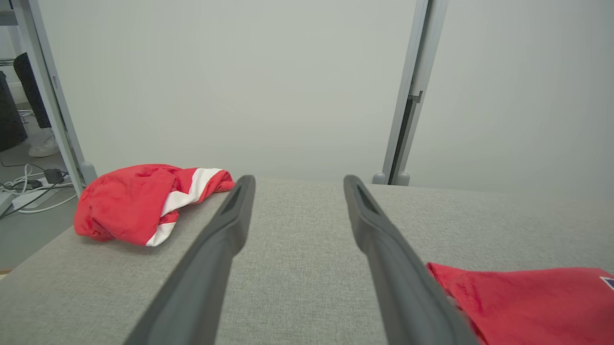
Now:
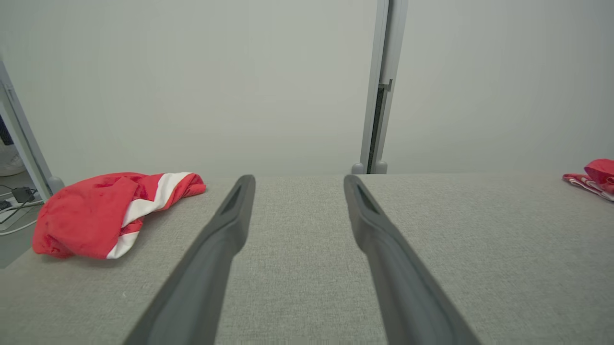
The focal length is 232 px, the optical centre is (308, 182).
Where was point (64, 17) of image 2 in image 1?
[112, 11]
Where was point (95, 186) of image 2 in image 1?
[136, 175]
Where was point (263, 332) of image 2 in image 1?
[296, 333]
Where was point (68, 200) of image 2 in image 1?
[110, 186]
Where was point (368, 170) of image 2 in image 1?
[389, 181]
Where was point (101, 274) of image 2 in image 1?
[139, 260]
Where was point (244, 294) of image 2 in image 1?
[276, 294]
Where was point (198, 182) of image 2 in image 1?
[228, 179]
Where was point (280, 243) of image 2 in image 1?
[310, 247]
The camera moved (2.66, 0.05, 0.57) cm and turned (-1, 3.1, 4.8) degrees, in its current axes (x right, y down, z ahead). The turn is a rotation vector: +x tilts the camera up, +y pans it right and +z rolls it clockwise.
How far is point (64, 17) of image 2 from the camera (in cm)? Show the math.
Same point in image 1: (112, 11)
Lens distortion: too large to triangulate
Depth: about 50.5 cm
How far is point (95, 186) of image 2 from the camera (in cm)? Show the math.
Same point in image 1: (136, 175)
Lens distortion: too large to triangulate
Depth: about 29.8 cm
